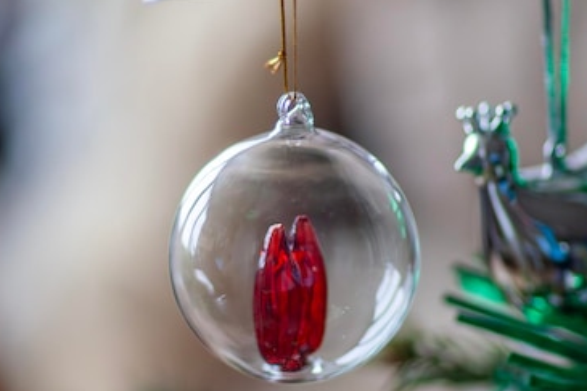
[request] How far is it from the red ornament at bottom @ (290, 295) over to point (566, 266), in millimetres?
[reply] 101 millimetres
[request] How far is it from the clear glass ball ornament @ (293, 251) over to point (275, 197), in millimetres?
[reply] 15 millimetres
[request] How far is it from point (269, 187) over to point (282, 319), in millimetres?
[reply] 34 millimetres
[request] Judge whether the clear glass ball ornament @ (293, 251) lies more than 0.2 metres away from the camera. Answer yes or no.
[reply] yes
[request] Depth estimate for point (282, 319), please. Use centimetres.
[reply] 45.6 centimetres
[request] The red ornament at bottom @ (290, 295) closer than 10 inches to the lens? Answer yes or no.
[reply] no
